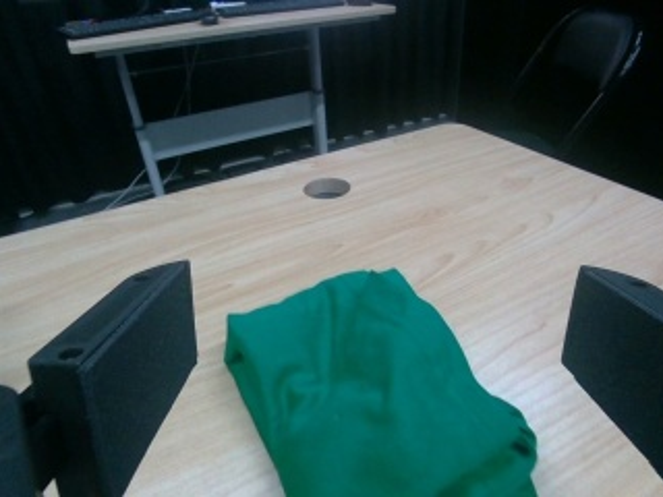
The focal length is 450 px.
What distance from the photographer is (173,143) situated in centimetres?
189.2

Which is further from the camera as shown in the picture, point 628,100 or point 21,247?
point 628,100

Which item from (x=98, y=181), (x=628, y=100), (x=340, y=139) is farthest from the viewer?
(x=340, y=139)

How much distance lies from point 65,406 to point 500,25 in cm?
149.0

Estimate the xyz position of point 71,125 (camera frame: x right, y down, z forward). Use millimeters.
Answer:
(-1067, -506, 1844)

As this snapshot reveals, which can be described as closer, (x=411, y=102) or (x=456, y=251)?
(x=456, y=251)

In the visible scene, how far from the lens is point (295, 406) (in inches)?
8.73

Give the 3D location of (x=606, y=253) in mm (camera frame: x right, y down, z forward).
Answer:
(218, 4, 354)

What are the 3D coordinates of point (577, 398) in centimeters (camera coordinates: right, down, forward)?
(13.5, 8.3, 24.5)

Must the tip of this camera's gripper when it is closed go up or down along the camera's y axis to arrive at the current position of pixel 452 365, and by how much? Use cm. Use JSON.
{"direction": "down", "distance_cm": 4.6}

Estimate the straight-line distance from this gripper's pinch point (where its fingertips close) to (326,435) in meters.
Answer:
0.109

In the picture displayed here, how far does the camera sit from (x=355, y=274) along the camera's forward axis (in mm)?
302

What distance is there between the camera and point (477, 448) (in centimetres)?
18.2

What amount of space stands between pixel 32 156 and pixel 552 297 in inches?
82.06

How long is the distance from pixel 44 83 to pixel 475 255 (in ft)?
6.395

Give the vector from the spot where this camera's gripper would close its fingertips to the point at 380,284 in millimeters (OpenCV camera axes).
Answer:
(16, 12, 130)

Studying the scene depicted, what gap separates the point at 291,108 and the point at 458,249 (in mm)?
1803

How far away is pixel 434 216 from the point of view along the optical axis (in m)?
0.416

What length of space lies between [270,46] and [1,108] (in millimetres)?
1071

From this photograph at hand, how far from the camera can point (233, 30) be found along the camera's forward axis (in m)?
1.373

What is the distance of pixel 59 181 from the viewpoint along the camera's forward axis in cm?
191.9

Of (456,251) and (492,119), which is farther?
(492,119)

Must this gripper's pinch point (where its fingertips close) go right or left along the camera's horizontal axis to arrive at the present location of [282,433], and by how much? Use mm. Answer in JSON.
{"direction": "left", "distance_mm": 34}

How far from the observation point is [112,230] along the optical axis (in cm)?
42.8

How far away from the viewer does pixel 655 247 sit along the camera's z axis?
0.357 metres

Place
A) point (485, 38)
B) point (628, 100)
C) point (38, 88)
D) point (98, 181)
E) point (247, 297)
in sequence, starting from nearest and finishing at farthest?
point (247, 297) < point (628, 100) < point (485, 38) < point (38, 88) < point (98, 181)

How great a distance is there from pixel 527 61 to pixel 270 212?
114.2 centimetres
